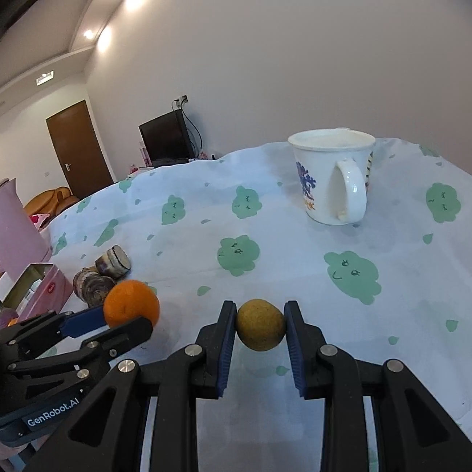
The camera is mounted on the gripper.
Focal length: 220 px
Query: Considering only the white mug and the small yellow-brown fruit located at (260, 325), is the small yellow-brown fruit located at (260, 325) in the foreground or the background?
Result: the foreground
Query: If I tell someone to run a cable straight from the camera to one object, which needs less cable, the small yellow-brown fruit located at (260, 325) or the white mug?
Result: the small yellow-brown fruit
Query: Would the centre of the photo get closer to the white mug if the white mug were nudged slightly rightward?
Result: no
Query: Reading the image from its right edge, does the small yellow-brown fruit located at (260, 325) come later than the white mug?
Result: yes
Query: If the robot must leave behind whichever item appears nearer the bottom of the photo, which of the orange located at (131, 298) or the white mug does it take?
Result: the white mug
